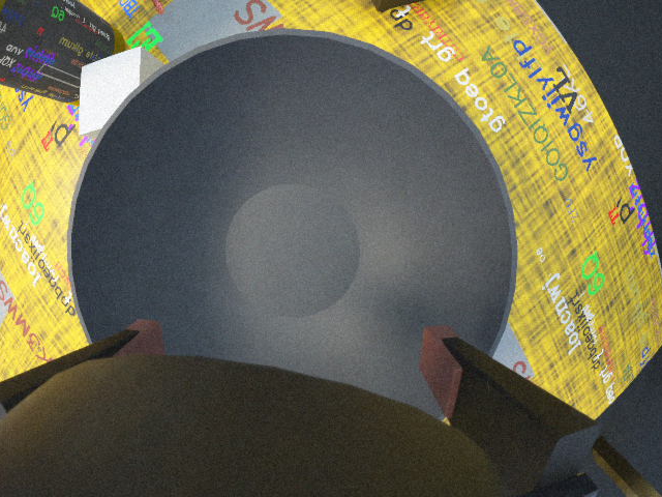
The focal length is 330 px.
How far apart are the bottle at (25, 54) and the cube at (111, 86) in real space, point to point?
Straight line: 5.5 cm.
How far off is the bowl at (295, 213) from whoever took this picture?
19.1 cm.
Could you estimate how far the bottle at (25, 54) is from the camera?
9.4 cm.
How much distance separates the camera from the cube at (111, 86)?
Close to 13.8 cm.
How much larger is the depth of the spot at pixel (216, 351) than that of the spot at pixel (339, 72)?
Something like 5.3 cm.
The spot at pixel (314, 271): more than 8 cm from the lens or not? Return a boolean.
true
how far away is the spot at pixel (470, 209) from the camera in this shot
14.5 cm from the camera.
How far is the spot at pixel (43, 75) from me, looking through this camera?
11.7 cm or so.
